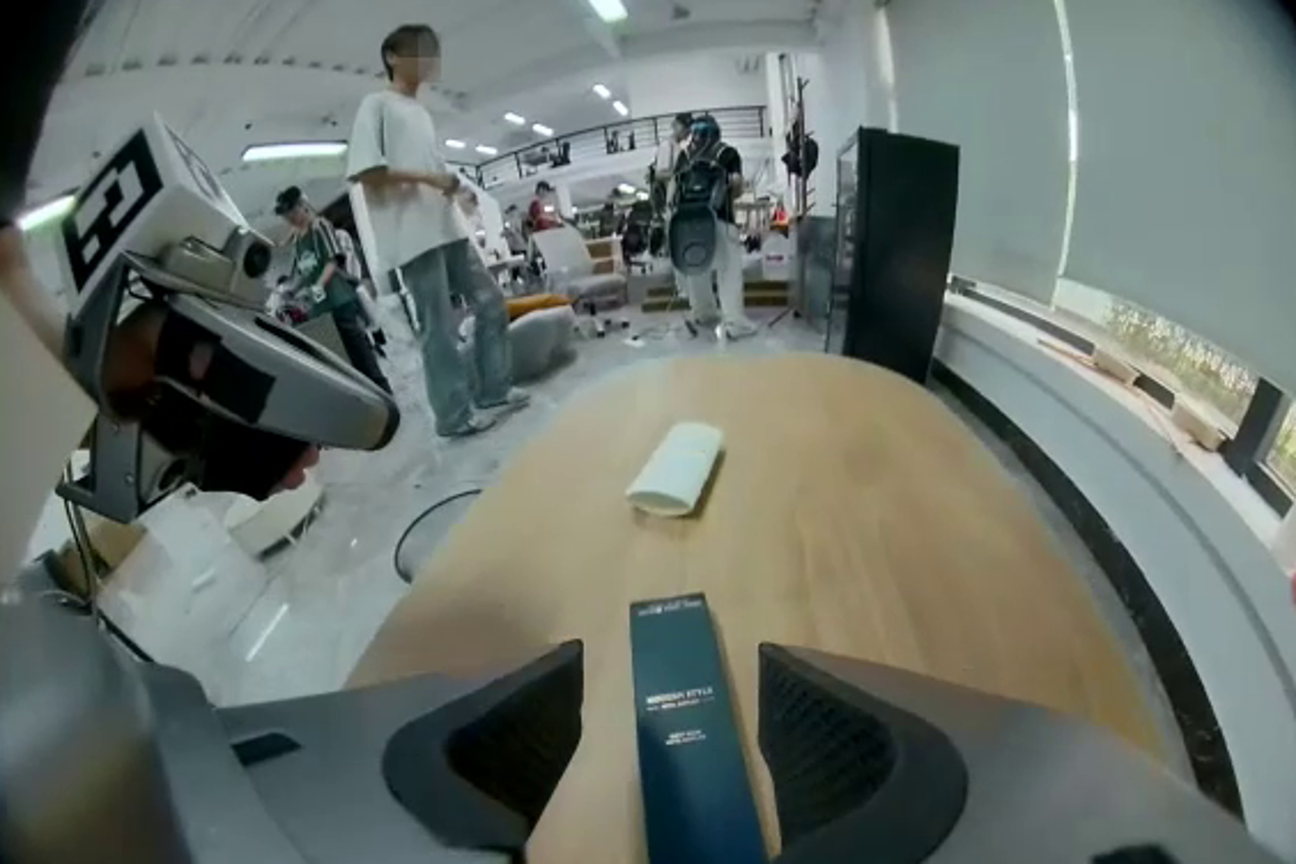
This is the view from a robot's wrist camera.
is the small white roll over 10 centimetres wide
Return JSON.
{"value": false}
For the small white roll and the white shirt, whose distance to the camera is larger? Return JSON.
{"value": "white shirt"}
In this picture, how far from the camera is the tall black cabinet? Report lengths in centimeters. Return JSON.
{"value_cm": 100.3}
